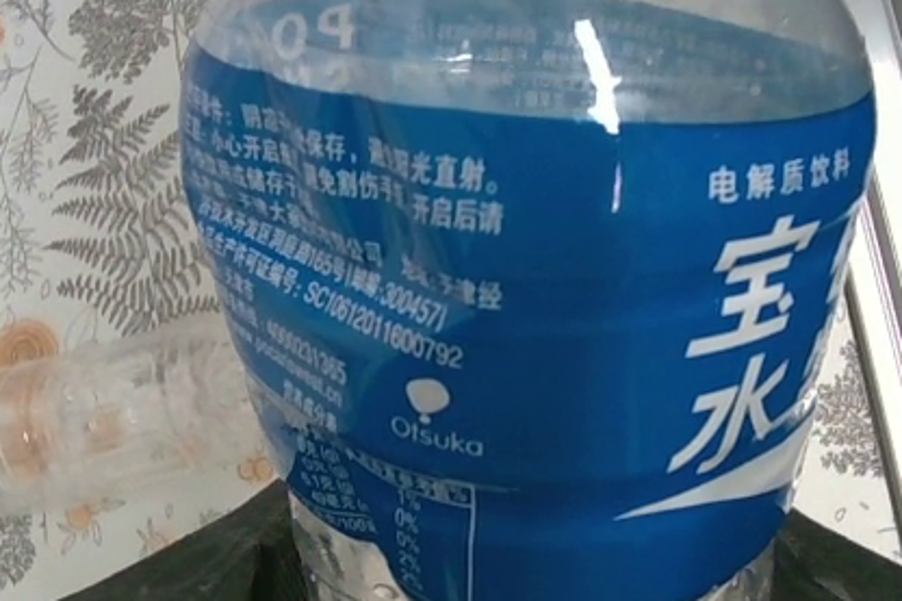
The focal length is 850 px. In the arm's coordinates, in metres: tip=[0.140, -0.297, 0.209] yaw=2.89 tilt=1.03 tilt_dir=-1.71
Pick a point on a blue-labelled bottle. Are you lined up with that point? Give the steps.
Blue-labelled bottle: at (530, 124)
Spot straight below the gripper: (525, 466)
Error right in the picture ≈ 0.020 m
Error up in the picture ≈ 0.021 m
Picture right, in the arm's axes = (cos(yaw), sin(yaw)) = (cos(2.89), sin(2.89)) = (-0.969, 0.249)
Picture up, in the arm's axes = (-sin(yaw), cos(yaw)) = (-0.249, -0.969)
Move = error right × picture right + error up × picture up = 0.020 × (-0.969, 0.249) + 0.021 × (-0.249, -0.969) = (-0.025, -0.015) m
Target = tip + move = (0.140, -0.297) + (-0.025, -0.015) = (0.115, -0.312) m
Length of the move = √((-0.025)² + (-0.015)²) = 0.029 m
Lined up (within 0.02 m)? 0.029 ≥ 0.02, so no
